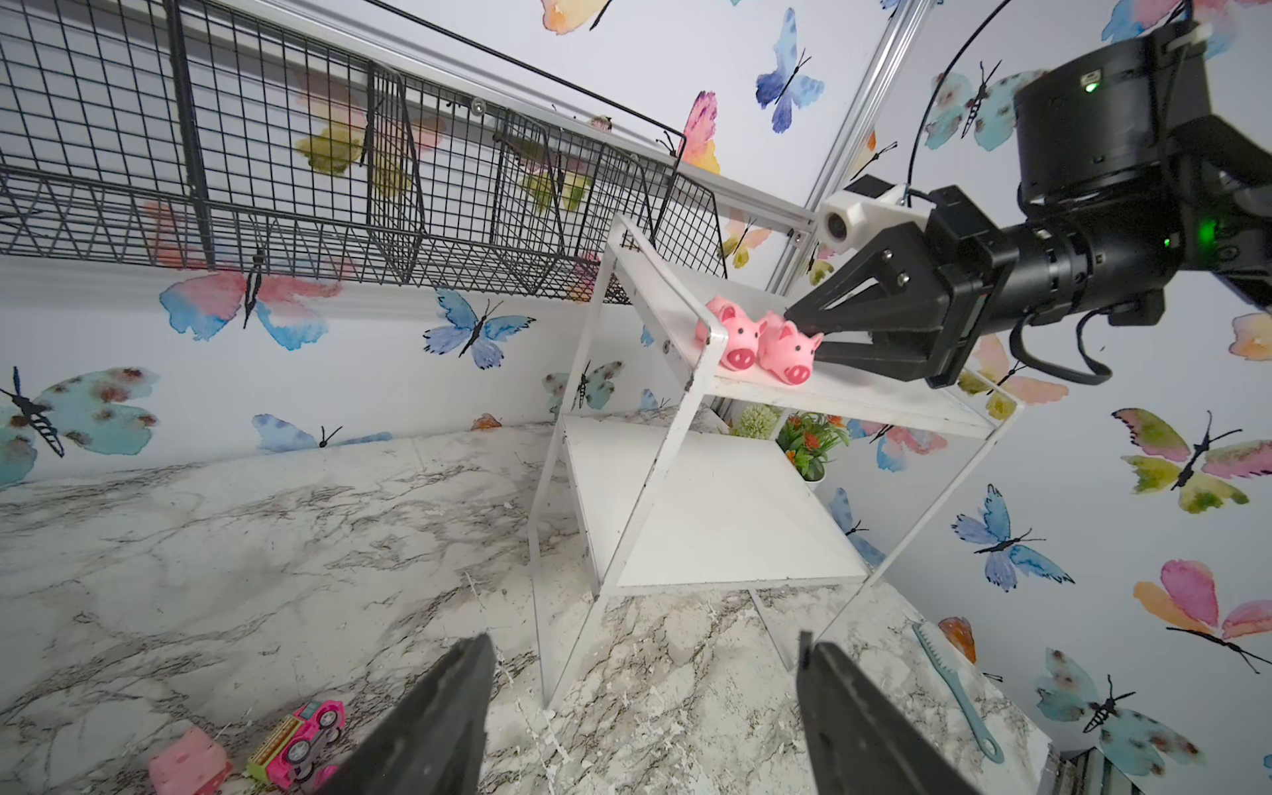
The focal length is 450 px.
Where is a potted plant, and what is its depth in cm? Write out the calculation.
Pixel: (810, 434)
Endpoints: (786, 422), (828, 452)
Apparent size = sqrt((828 - 786)^2 + (452 - 422)^2) = 52 px
Physical size ≈ 7.3 cm
Distance = focal length * physical size / apparent size = 450 * 7.3 / 52 = 63.2 cm
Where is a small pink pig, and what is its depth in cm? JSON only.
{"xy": [744, 329], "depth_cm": 24.3}
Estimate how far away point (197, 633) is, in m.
0.350
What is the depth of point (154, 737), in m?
0.298
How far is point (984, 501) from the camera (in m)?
0.668
